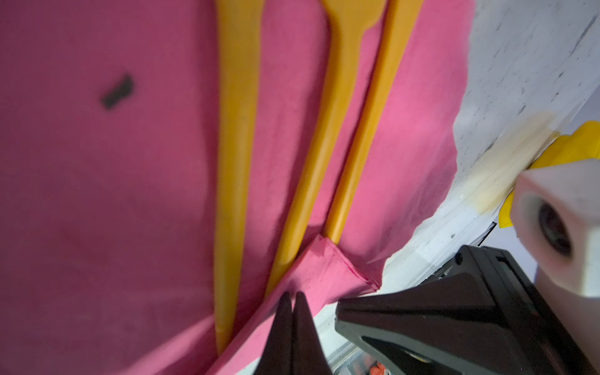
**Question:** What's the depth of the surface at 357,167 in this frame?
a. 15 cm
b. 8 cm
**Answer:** b

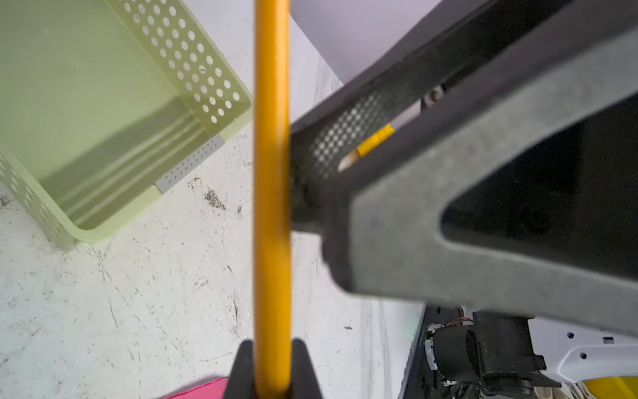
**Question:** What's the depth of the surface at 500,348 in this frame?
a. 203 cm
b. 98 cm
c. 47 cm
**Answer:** c

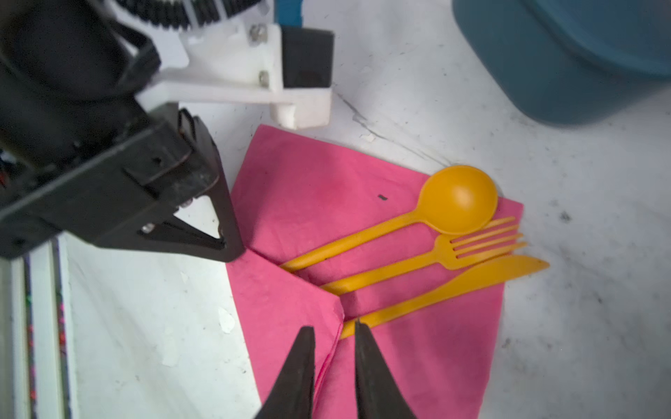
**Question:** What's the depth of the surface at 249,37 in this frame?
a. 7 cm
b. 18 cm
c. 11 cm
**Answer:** c

